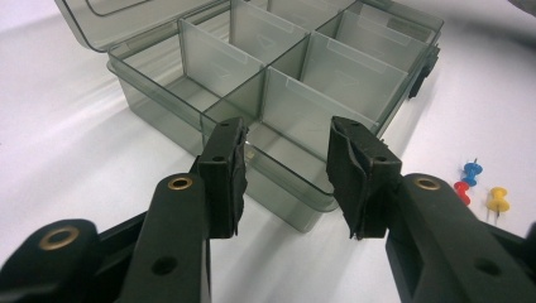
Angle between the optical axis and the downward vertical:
39°
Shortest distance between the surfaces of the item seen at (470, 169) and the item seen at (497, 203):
9 millimetres
